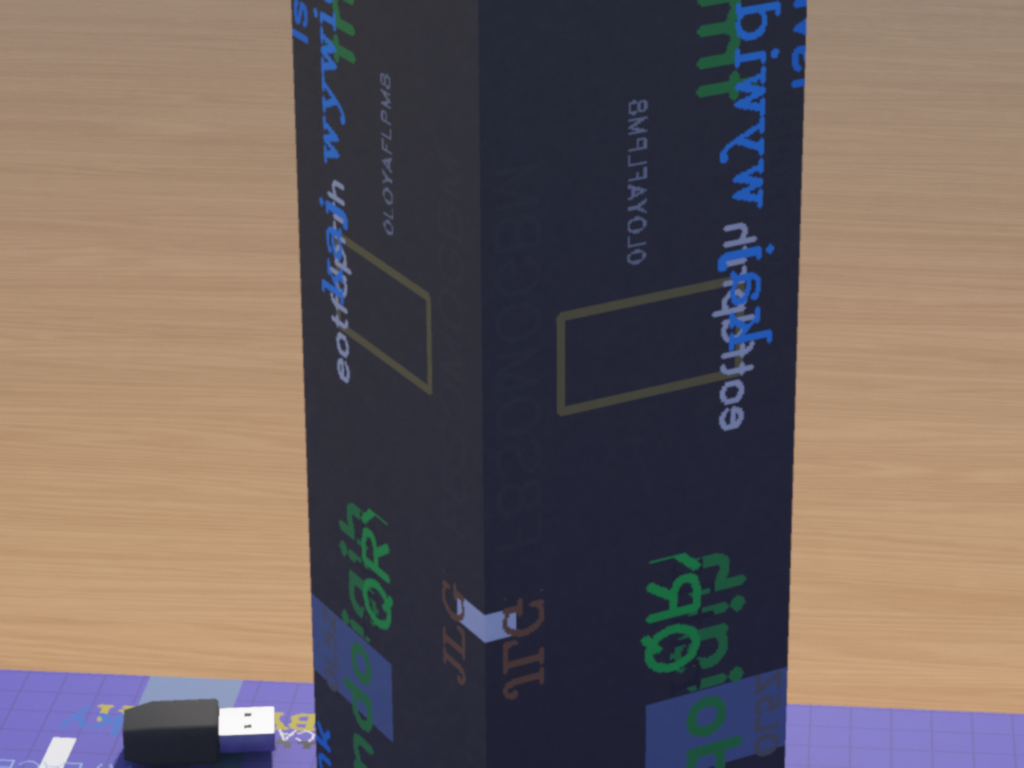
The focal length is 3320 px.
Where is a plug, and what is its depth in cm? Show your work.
Pixel: (194, 732)
Edge pixels: (123, 734), (274, 729)
Size in the image = √((274 − 123)² + (734 − 729)²) = 151 px
Physical size ≈ 3.2 cm
Distance from the camera = focal length × physical size ÷ size in the image = 3320 × 3.2 ÷ 151 = 70.4 cm
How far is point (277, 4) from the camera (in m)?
4.229
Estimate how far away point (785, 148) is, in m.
0.581
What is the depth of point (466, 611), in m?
0.590
